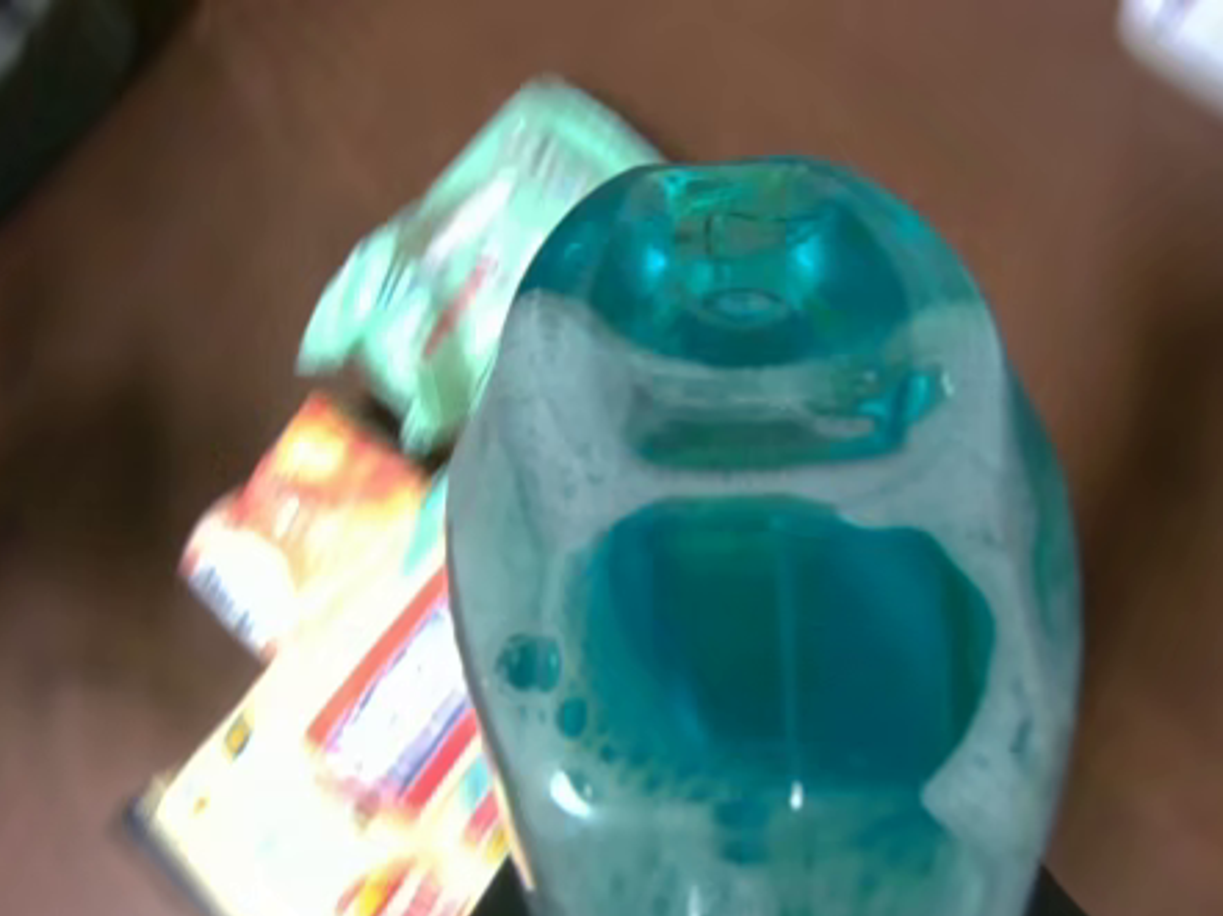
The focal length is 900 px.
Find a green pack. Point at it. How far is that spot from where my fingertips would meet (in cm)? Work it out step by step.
Where the fingertips would meet: pixel (732, 823), depth ≈ 9.5 cm
Green pack: pixel (413, 305), depth ≈ 30.0 cm
Forward = object depth - fingertip depth = 30.0 - 9.5 = 20.5 cm
Right of the fingertips ≈ -10.7 cm
Down from the fingertips ≈ -9.8 cm
Total distance = √(forward² + right² + down²) = √(20.5² + (-10.7)² + (-9.8)²) = 25.1 cm
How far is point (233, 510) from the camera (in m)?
0.295
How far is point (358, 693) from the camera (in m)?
0.269
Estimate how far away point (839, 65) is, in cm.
31.3
